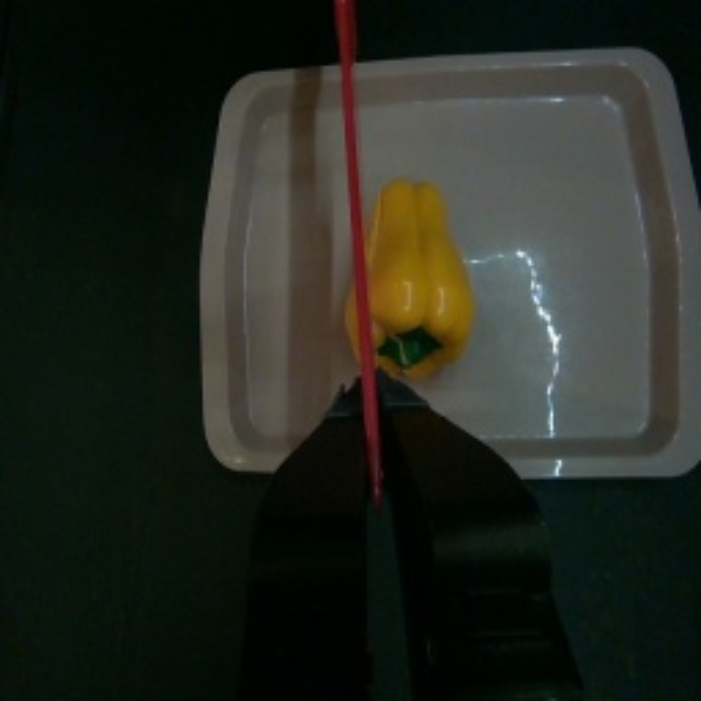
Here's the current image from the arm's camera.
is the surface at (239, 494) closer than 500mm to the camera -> yep
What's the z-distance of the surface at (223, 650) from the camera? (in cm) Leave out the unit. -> 19.1
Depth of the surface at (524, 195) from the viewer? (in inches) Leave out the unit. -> 8.5
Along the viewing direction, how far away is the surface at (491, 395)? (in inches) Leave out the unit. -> 7.9
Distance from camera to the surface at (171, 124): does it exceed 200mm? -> yep
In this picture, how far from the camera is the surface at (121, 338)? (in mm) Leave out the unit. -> 224
